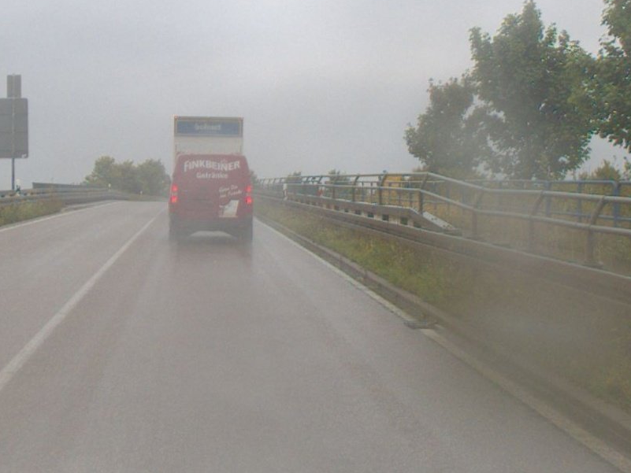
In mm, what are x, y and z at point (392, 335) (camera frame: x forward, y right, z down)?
(12223, 726, 891)

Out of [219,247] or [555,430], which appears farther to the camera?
[219,247]

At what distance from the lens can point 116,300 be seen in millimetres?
15064

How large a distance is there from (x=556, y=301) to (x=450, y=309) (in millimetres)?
1807

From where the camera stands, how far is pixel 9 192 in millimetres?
44359

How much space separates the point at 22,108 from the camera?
52.2 metres

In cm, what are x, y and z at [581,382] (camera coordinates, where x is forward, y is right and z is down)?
(914, 185, 96)

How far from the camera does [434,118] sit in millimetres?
60064

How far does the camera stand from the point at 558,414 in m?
8.33

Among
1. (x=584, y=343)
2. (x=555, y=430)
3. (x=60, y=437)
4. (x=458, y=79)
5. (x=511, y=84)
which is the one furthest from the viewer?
(x=458, y=79)

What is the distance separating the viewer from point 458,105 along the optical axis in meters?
59.4

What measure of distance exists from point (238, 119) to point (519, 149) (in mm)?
10874

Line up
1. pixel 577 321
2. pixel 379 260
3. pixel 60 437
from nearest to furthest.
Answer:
pixel 60 437 < pixel 577 321 < pixel 379 260

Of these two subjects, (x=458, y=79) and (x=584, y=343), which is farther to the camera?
(x=458, y=79)

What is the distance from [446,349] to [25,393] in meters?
4.00

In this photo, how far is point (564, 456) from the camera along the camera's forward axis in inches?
281

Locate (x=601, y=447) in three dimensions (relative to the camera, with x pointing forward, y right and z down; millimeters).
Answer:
(7423, 1609, 1133)

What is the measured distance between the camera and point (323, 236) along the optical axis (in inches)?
1059

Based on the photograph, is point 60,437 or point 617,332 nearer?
point 60,437

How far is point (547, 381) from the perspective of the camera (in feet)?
31.5

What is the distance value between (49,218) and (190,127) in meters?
6.13

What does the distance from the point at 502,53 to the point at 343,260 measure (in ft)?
61.0

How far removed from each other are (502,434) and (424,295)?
7428 mm
